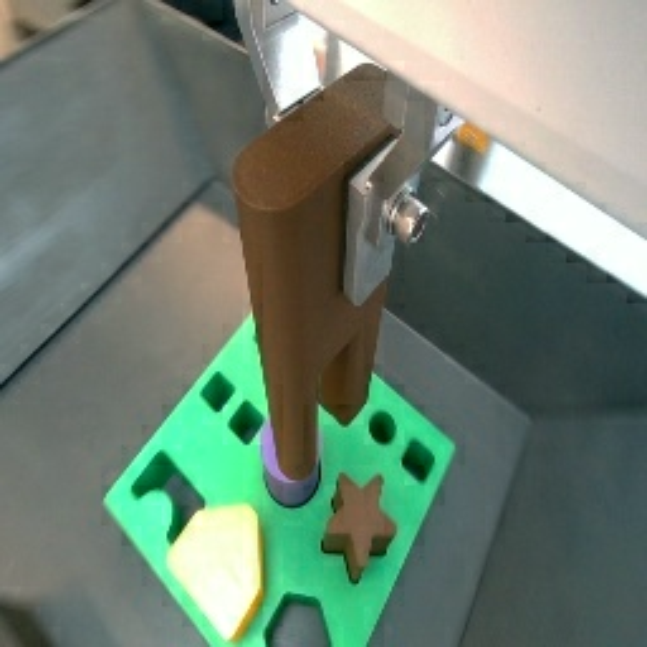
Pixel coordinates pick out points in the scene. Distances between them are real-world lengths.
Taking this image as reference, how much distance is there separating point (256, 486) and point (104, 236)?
1.064ft

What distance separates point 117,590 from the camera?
35.8cm

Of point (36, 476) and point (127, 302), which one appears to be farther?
point (127, 302)

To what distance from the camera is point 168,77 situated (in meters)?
0.552

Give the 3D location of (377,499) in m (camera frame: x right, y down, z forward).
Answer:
(0.047, 0.101, 0.301)

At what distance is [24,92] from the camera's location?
457mm

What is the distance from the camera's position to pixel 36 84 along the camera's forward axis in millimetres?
464

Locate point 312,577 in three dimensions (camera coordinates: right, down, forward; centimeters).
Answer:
(-0.3, 15.7, 32.2)

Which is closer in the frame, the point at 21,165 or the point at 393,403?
the point at 393,403

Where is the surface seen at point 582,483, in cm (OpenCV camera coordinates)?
(24.6, 11.1, 36.0)

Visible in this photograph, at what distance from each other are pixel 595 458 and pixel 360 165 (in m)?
0.378

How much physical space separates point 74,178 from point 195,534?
1.248ft

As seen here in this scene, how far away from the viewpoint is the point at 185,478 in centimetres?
35.8

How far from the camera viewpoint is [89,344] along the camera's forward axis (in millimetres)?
465

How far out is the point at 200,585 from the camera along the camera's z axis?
0.272 meters

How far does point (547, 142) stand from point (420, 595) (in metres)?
0.371

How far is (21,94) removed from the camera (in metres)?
0.455

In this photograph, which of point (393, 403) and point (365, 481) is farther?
point (393, 403)

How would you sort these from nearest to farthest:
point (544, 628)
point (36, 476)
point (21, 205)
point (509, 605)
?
point (544, 628)
point (509, 605)
point (36, 476)
point (21, 205)

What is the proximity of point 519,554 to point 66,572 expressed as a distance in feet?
1.371

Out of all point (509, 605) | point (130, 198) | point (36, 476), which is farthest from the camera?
point (130, 198)

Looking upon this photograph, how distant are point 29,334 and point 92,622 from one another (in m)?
0.252

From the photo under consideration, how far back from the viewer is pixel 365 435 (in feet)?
1.231
